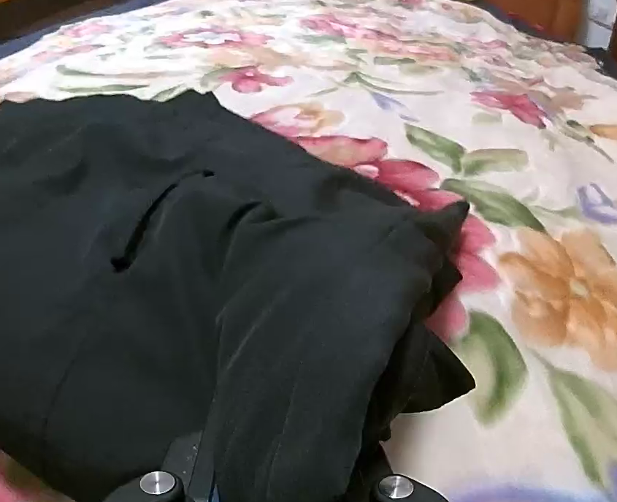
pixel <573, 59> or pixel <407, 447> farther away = pixel <573, 59>
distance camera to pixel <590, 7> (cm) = 148
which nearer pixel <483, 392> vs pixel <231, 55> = pixel <483, 392>
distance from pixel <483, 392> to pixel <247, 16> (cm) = 97
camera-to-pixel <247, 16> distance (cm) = 93
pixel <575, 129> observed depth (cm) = 59
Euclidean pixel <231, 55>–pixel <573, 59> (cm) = 113
